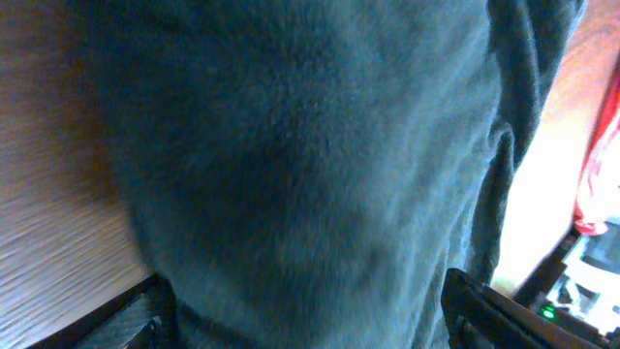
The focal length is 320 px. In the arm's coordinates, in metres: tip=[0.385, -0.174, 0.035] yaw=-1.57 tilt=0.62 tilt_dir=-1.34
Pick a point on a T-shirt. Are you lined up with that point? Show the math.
T-shirt: pixel (322, 121)
Where the gripper would land if it went straight down: (273, 253)
Gap right in the picture: about 0.023 m
Gap up in the picture: about 0.045 m
Picture right, in the arm's axes = (cos(yaw), sin(yaw)) = (cos(-1.57), sin(-1.57)) = (0.001, -1.000)
Picture up, in the arm's axes = (-sin(yaw), cos(yaw)) = (1.000, 0.001)
Move = gap right * picture right + gap up * picture up = 0.023 * (0.001, -1.000) + 0.045 * (1.000, 0.001) = (0.045, -0.023) m
Target = tip + move = (0.385, -0.174) + (0.045, -0.023) = (0.430, -0.197) m
Distance to move = sqrt(0.045^2 + (-0.023)^2) = 0.051 m
Lined up (within 0.02 m)? 0.051 >= 0.02, so no
